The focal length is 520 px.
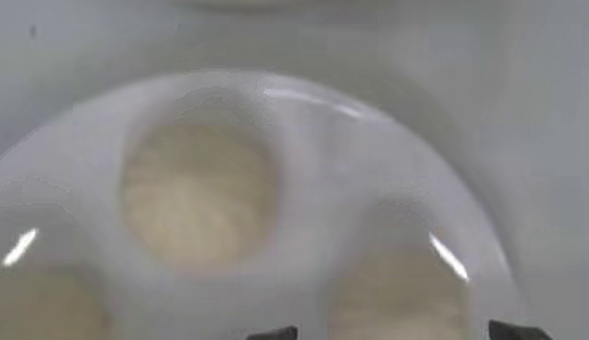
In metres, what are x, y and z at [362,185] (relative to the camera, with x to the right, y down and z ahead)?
(0.041, 0.009, 0.310)

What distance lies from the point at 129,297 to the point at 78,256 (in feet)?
0.111

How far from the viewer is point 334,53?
1.140ft

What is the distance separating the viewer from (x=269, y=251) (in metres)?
0.304

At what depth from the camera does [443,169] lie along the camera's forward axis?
11.88 inches

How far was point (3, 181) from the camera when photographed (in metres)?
0.291

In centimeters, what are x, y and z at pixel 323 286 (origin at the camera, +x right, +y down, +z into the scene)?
(1.7, 6.7, 29.9)

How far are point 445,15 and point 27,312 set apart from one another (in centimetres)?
30.7

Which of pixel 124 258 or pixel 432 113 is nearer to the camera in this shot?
pixel 124 258

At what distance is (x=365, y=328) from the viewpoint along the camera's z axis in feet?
0.957

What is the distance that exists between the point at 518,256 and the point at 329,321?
0.415 feet

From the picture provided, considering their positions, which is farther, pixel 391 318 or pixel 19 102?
pixel 19 102

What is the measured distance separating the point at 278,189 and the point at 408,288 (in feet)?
0.314

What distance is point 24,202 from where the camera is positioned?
11.52 inches

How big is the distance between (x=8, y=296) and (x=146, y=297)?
0.065 metres

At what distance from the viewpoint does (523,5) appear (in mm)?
364

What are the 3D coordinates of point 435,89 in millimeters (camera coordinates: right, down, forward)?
(94, -53, 342)

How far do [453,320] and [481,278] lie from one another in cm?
3.0

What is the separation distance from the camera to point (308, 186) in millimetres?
312

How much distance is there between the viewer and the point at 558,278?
0.306 m

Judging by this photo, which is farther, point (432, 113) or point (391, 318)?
point (432, 113)
